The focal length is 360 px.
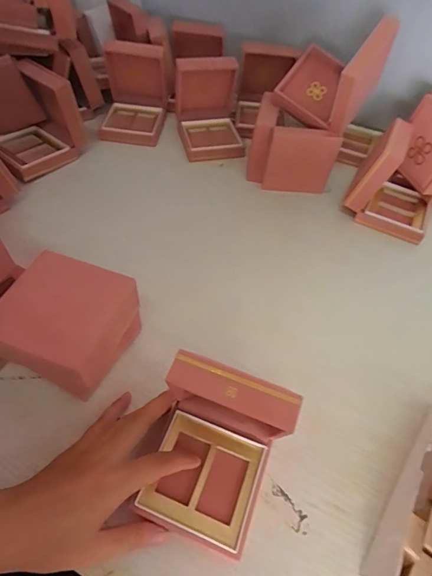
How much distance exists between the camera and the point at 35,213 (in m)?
0.465

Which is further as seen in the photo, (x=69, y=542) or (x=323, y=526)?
(x=323, y=526)

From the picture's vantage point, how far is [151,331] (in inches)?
15.14

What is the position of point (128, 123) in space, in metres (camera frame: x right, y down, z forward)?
(-0.140, -0.266, 0.579)

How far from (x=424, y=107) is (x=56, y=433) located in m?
0.559

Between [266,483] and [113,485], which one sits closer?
[113,485]

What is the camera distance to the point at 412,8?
1.627 feet

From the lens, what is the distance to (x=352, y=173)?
53.0 cm

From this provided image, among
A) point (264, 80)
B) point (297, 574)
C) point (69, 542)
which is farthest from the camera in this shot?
point (264, 80)

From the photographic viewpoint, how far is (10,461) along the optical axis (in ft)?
0.981

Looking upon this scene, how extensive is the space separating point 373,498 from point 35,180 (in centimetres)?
53.8

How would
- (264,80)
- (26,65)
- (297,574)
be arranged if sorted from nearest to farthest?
(297,574), (26,65), (264,80)

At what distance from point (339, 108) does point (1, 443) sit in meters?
0.485

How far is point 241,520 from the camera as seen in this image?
270mm

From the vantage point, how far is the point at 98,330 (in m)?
0.278

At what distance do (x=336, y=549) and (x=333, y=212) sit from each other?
0.395 meters

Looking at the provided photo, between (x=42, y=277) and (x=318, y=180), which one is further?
(x=318, y=180)

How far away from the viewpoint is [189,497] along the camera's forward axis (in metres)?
0.280

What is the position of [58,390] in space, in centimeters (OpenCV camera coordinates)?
(-14.7, 9.6, 33.5)

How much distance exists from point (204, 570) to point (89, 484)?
0.111 meters

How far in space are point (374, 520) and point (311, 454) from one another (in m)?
0.065

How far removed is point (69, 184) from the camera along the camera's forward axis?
1.628 feet

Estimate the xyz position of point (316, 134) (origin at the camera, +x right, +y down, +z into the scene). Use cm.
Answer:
(12.7, -19.4, 45.3)
